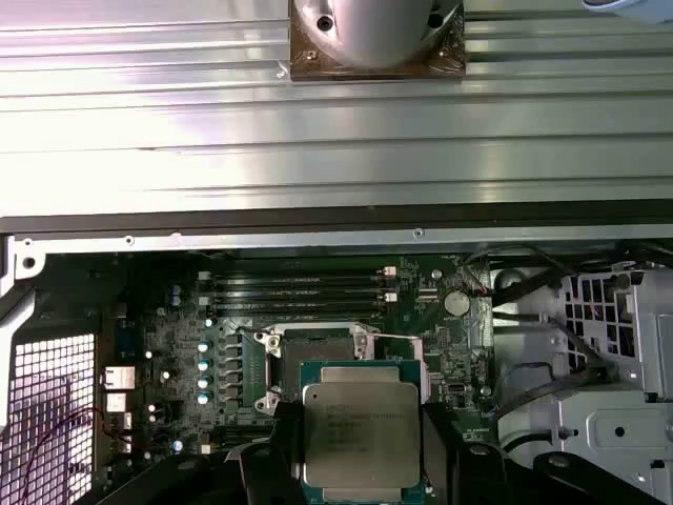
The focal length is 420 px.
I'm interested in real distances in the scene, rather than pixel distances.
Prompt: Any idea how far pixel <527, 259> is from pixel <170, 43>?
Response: About 38.4 cm.

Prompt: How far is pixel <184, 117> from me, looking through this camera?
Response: About 38.6 cm.

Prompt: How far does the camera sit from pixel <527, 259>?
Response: About 35.5 cm.

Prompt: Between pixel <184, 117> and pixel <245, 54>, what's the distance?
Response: About 8.3 cm.

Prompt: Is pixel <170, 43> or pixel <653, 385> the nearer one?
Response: Pixel <653, 385>.

